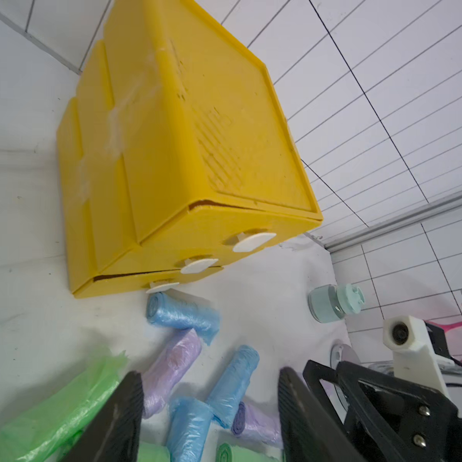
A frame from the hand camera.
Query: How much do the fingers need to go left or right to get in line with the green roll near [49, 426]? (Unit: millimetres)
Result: left 126mm
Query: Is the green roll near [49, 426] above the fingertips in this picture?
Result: nope
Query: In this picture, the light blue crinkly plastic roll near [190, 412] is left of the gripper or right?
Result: left
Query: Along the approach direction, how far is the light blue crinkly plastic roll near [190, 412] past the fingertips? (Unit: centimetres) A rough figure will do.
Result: about 12cm
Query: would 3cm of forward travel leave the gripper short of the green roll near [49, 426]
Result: yep
